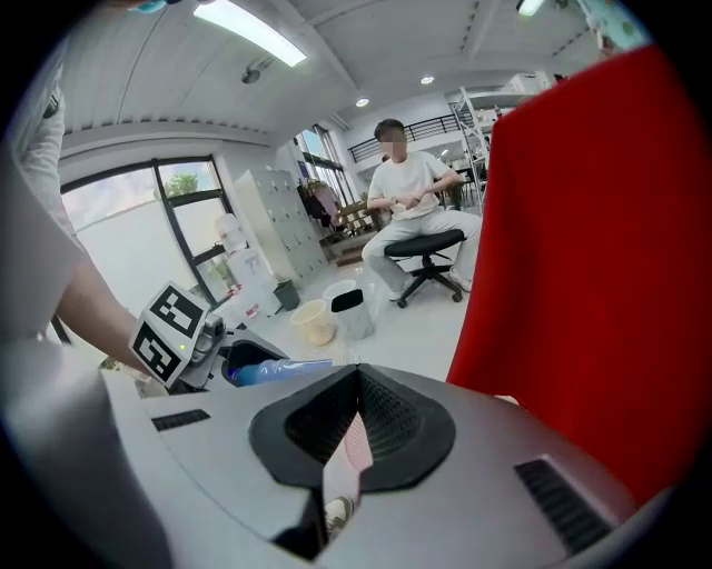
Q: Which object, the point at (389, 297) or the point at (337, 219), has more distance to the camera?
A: the point at (337, 219)
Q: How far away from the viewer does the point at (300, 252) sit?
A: 8.1 ft
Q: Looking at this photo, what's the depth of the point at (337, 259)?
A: 9.6 ft
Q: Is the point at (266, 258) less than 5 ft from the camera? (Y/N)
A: N
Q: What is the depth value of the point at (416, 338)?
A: 3.0 ft
